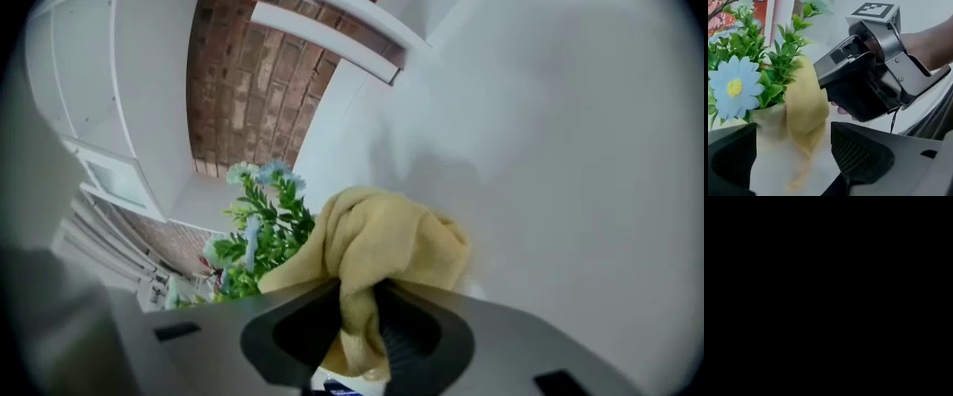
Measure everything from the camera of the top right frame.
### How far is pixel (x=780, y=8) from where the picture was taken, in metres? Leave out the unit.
0.294

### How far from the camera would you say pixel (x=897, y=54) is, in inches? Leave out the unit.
4.8

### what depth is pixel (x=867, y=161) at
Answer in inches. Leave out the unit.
2.5

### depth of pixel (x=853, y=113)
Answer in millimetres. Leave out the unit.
180

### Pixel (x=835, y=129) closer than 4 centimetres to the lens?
No.

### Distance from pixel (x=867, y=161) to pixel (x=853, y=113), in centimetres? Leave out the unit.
11.7

